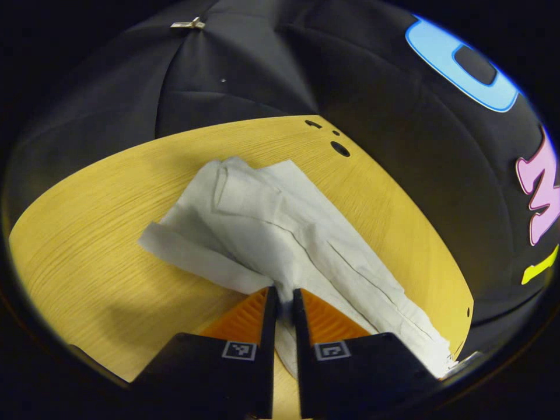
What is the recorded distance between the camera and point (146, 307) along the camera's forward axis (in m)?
0.083

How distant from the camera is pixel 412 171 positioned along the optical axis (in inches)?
15.16

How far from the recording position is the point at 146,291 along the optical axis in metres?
0.090

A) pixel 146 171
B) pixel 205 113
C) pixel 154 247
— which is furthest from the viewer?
pixel 205 113

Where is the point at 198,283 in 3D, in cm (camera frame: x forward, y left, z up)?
(11.2, 5.7, -5.7)

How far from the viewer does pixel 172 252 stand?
109 millimetres

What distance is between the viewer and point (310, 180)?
24.5 cm

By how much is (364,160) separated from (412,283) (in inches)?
13.24

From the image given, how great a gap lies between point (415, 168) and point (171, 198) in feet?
1.663

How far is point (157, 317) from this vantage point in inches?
3.25

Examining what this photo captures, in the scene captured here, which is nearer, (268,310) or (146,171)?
(268,310)

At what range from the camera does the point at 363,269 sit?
0.576 feet

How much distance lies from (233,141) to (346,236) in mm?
196

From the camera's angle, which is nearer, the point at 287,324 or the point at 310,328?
the point at 310,328

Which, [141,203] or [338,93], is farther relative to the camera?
[338,93]

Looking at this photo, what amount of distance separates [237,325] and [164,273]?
2.66 inches

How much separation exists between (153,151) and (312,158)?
0.762 ft

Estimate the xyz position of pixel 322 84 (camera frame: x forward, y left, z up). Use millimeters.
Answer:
(382, -110, 379)

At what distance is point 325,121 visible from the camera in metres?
0.476

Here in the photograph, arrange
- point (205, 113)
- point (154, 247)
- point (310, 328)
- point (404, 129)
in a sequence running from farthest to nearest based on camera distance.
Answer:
point (205, 113) → point (404, 129) → point (154, 247) → point (310, 328)

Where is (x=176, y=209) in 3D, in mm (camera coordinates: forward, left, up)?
(130, 81, 1)

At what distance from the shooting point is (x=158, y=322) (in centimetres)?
8.1

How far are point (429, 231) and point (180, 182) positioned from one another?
1.825ft
